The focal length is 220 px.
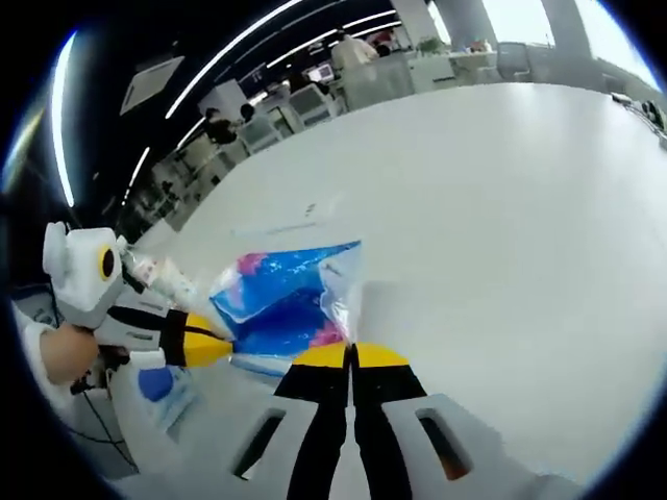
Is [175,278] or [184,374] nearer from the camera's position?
[184,374]

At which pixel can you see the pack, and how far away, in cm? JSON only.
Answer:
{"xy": [282, 293], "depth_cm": 16.2}

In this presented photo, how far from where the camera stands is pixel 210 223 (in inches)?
20.93

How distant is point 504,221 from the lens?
0.563ft

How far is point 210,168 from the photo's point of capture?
3.845 metres

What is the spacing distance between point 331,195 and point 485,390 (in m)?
0.307

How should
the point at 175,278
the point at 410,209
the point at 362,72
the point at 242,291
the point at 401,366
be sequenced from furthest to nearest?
the point at 362,72 → the point at 175,278 → the point at 410,209 → the point at 242,291 → the point at 401,366

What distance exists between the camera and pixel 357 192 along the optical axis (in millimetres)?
305

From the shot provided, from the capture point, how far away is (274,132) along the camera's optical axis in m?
2.524

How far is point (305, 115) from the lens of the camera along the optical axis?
7.264ft

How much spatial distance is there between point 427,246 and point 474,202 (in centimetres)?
7.6

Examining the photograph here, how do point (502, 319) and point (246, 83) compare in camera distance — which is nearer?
point (502, 319)

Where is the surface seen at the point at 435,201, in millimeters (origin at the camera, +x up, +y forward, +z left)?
(47, 230, -100)

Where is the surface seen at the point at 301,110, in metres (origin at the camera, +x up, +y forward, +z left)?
(1.528, 2.182, 0.502)

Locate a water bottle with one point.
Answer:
[157, 277]

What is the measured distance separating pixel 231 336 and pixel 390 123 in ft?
1.688

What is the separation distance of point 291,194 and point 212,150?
5187 mm

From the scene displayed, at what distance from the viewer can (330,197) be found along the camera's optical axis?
32.6 centimetres

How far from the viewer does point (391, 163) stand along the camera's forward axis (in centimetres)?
32.6
